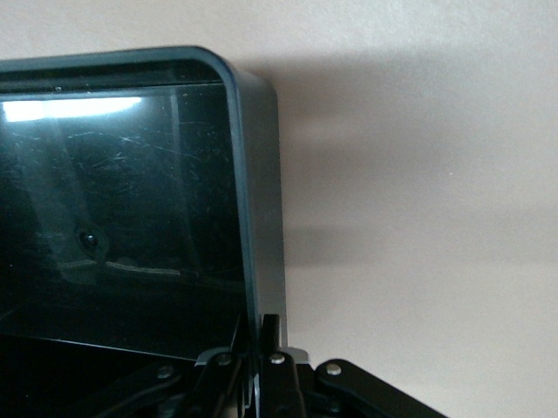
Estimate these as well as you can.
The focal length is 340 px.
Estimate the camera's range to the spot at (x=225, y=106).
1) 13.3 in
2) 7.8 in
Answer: 2
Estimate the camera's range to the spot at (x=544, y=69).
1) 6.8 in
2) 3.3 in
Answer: 1
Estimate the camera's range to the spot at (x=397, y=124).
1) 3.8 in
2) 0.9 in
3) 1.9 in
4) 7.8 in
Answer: 4
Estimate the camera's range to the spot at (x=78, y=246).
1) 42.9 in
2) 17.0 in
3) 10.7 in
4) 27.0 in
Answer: 3
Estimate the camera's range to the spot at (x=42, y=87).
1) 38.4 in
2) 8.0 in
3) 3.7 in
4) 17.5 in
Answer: 2
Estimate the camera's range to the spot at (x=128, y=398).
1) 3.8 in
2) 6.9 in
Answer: 1
